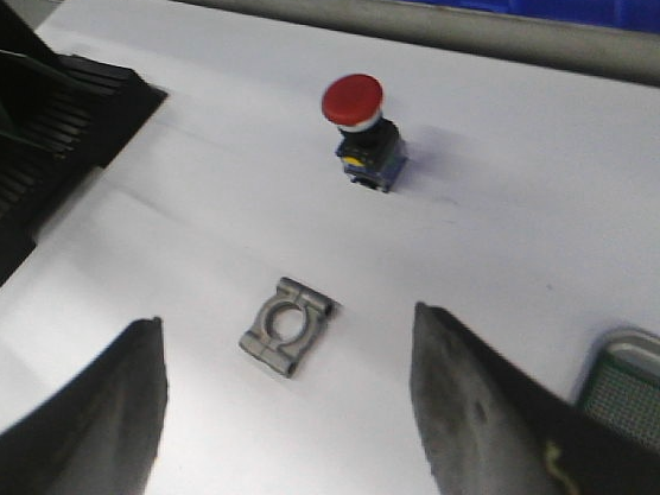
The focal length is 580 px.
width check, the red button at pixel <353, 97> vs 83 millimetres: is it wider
no
